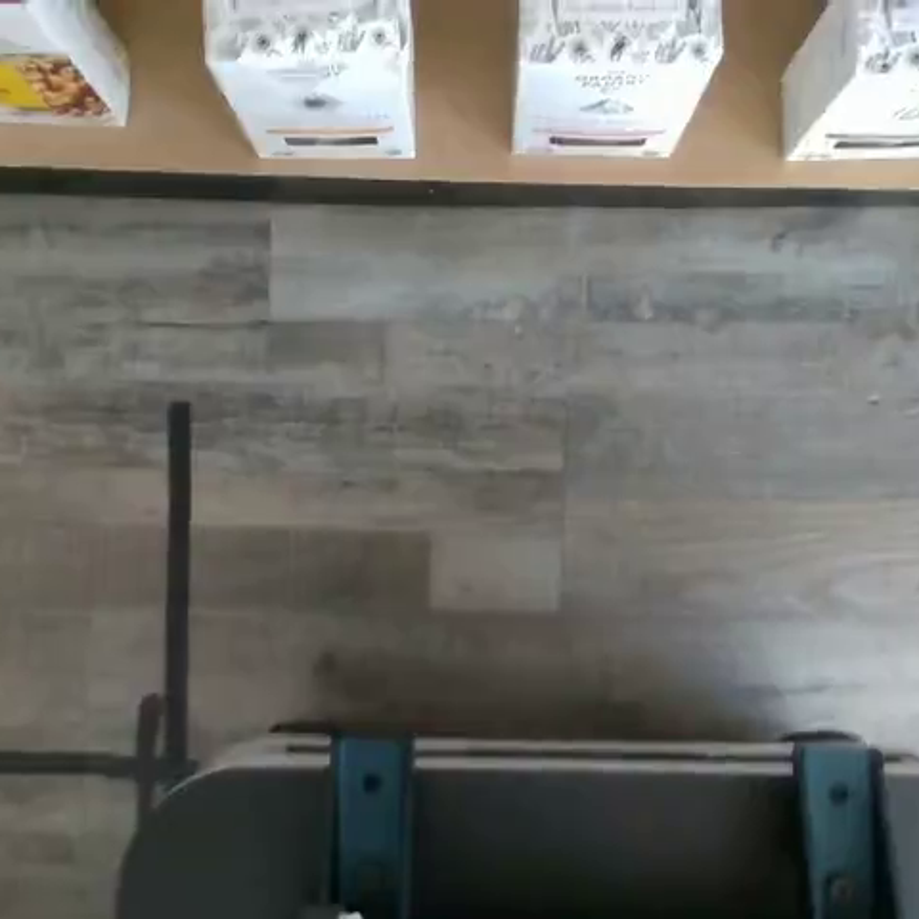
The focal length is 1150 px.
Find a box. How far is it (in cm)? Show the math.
Position in the image: (314, 77)
Edge pixels: (215, 79), (412, 79)
Size in pixels = 412 - 215 = 197 px
True size ≈ 12.5 cm
Distance = focal length · true size / size in pixels = 1150 · 12.5 / 197 = 73.0 cm
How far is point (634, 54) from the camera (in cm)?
70.0
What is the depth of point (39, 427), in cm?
95.8
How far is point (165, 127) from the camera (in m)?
0.89
